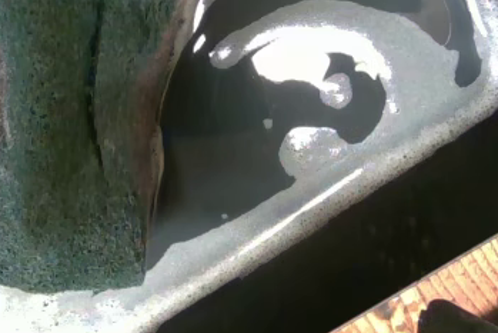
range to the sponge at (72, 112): 11 centimeters
